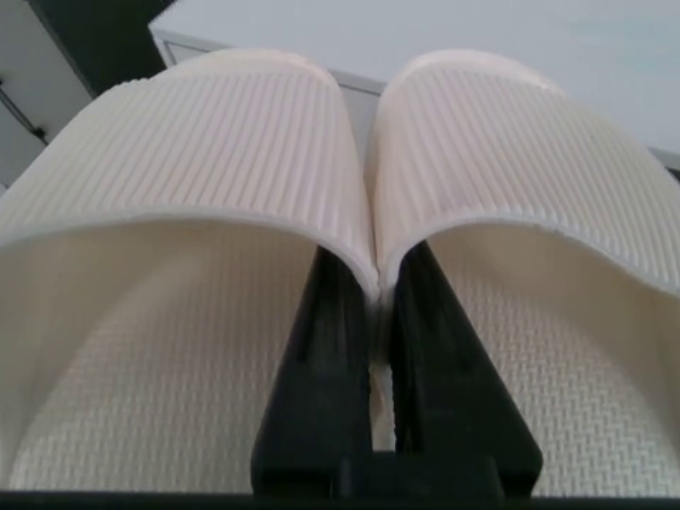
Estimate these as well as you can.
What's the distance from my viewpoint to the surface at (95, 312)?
Somewhere near 14.1 centimetres.
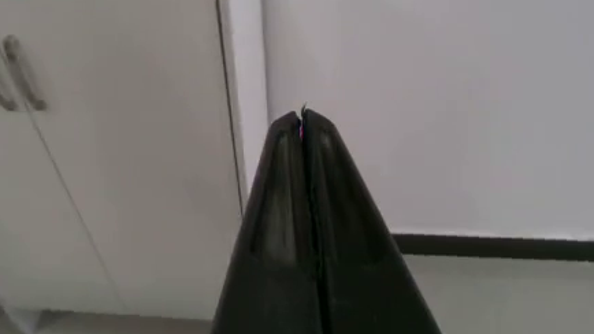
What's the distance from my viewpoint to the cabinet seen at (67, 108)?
Somewhere near 60.6 centimetres.
